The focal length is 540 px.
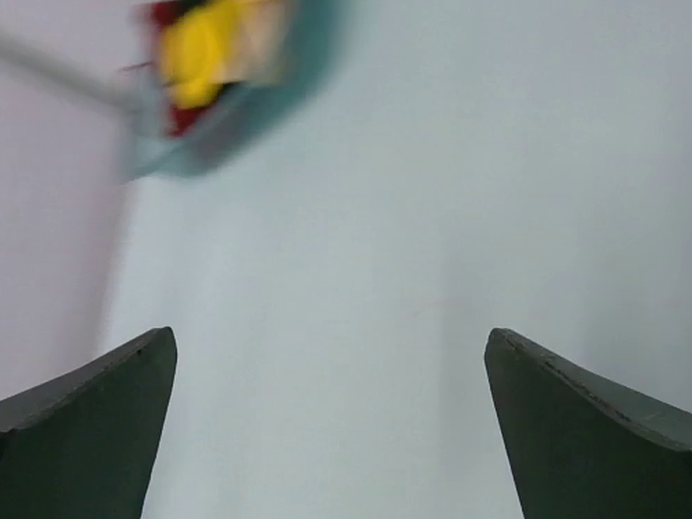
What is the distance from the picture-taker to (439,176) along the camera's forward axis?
0.397 m

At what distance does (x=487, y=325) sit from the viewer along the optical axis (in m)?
0.325

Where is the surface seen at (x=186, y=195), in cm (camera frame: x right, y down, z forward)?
(-21.7, -8.7, 72.5)

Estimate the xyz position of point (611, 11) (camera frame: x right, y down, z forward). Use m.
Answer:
(0.161, -0.151, 0.337)

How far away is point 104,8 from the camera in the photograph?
780mm

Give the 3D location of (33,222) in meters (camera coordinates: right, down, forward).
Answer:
(-0.455, -0.056, 0.771)

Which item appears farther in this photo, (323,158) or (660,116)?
(323,158)

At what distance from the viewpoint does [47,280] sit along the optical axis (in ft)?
2.542

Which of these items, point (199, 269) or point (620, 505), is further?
point (199, 269)

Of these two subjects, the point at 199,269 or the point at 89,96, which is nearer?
the point at 199,269

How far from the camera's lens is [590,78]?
0.332 metres

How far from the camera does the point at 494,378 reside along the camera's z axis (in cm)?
14.5

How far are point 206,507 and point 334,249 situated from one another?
248mm

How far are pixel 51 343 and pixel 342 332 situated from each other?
1.821 ft

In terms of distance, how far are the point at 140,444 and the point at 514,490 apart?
221 mm

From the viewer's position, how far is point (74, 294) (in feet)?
2.614

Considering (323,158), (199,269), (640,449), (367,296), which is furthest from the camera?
(199,269)

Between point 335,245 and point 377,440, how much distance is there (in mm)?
170

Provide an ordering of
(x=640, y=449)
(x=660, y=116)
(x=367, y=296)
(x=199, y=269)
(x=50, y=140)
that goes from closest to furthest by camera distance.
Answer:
(x=640, y=449) → (x=660, y=116) → (x=367, y=296) → (x=199, y=269) → (x=50, y=140)

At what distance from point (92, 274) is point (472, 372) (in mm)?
680

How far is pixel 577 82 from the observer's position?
33.7 centimetres

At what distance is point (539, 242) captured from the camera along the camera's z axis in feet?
1.048

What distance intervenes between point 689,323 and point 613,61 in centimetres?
16.4
